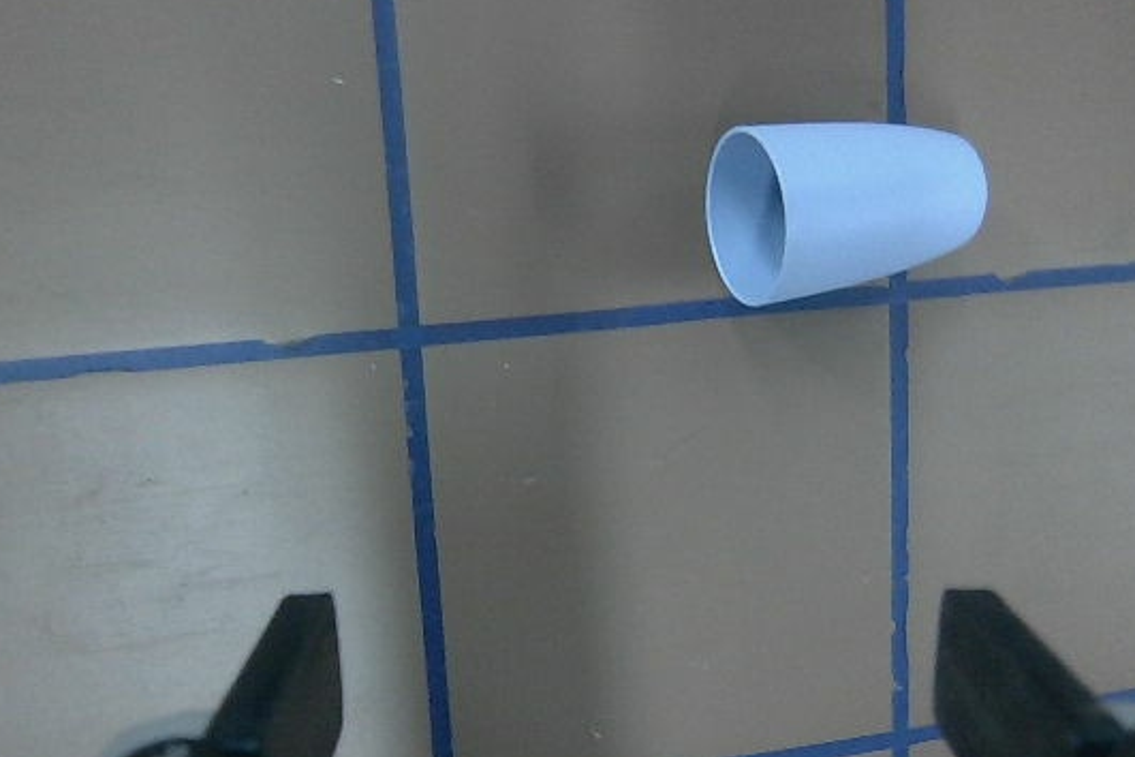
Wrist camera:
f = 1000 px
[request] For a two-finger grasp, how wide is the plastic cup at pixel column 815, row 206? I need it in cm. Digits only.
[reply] 6.9
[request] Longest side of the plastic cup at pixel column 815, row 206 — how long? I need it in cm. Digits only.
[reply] 12.0
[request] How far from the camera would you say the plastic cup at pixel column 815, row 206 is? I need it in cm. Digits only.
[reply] 40.6
